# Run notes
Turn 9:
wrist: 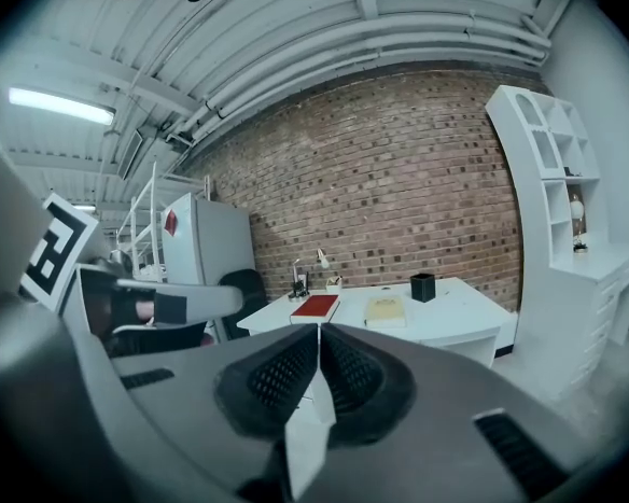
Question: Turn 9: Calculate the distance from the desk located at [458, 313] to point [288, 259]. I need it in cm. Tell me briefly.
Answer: Close to 112.1 cm.

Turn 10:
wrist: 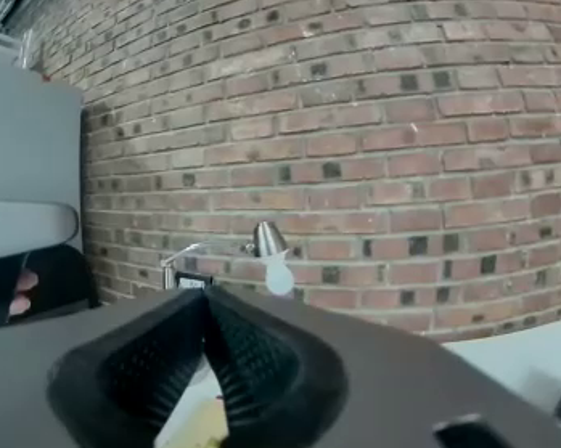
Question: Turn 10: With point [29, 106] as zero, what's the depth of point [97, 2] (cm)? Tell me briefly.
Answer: 16.9 cm more distance.

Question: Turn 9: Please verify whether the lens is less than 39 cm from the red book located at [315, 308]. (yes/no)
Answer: No

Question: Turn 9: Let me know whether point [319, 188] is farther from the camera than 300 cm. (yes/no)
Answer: No

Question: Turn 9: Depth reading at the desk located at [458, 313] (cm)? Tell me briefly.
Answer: Roughly 49.1 cm from the viewpoint.

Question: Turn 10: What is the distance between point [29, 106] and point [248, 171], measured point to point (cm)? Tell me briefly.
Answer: Just about 64.2 cm.

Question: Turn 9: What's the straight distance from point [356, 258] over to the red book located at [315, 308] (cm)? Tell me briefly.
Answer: Straight line: 50.6 cm.

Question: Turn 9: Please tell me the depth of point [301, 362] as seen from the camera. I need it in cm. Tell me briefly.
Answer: 8.6 cm, roughly.

